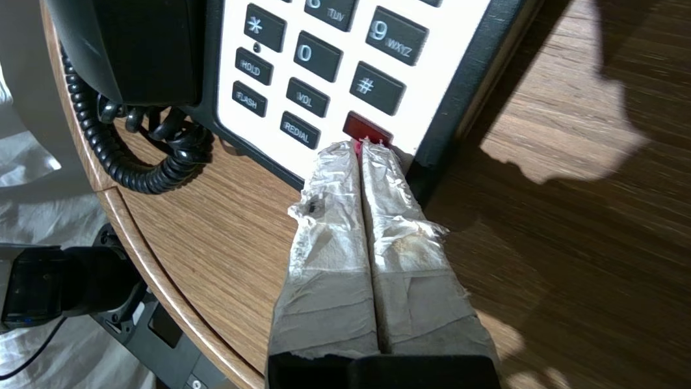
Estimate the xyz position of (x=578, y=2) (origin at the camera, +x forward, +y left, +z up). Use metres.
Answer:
(0.115, -0.063, 0.052)

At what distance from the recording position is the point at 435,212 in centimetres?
16.0

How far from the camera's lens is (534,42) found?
4.87 inches

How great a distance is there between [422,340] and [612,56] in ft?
0.316

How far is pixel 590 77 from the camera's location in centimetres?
12.0

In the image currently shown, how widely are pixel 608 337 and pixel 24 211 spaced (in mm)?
633

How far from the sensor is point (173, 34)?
0.126 meters

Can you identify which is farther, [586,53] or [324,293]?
[586,53]

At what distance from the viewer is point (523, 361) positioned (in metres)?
0.165

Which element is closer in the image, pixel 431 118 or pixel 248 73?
pixel 431 118

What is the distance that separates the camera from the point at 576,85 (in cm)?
12.3

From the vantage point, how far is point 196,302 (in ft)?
0.826

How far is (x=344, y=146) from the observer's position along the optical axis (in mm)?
120

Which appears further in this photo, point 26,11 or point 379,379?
point 26,11

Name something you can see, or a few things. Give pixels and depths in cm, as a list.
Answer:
- red key [366,127]: 12.0 cm

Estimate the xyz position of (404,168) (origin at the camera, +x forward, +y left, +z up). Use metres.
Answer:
(0.121, -0.016, 0.007)

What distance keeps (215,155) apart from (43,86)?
1.398ft

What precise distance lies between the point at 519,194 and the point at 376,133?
2.25 inches
